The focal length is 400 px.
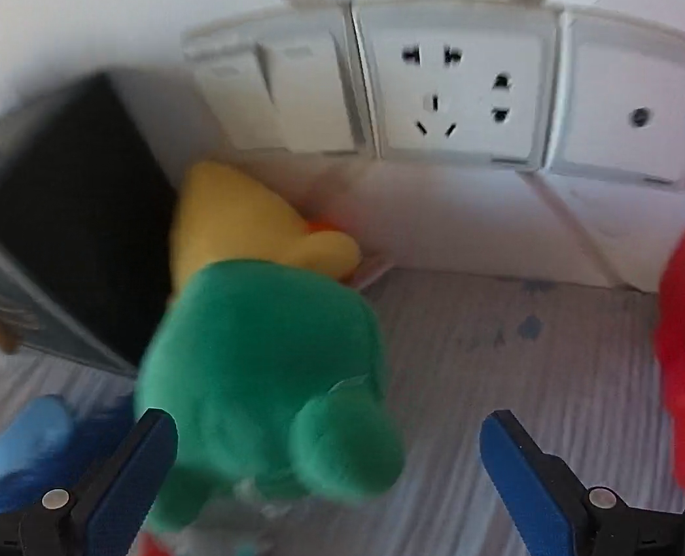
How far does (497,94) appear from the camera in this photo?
0.512ft

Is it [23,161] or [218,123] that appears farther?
[218,123]

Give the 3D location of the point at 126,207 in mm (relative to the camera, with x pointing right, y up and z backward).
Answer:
(-119, 41, -199)

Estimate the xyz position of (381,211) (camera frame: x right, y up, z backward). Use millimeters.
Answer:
(23, 39, -234)

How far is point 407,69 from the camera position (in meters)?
0.158

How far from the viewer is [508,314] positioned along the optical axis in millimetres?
229

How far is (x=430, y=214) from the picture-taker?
22.8cm

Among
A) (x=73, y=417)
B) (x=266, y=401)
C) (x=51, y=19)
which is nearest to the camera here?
(x=266, y=401)

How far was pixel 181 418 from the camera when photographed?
138 mm

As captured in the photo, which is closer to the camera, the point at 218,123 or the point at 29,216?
the point at 29,216

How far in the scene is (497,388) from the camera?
0.204m

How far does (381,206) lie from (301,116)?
0.071 meters

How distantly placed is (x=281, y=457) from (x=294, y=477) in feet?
0.033

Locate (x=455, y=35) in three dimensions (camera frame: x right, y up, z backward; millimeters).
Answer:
(46, 100, -140)

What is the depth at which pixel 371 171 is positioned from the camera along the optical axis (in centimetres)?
21.1

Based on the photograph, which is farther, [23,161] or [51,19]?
[51,19]

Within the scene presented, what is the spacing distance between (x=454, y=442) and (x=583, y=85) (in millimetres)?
183

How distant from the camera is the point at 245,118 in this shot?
0.651 ft

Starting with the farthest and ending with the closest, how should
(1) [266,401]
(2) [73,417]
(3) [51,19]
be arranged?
(2) [73,417] → (3) [51,19] → (1) [266,401]

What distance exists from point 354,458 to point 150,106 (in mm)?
213

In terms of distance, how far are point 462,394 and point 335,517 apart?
94mm

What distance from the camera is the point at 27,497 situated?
175 millimetres

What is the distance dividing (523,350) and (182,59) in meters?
0.245
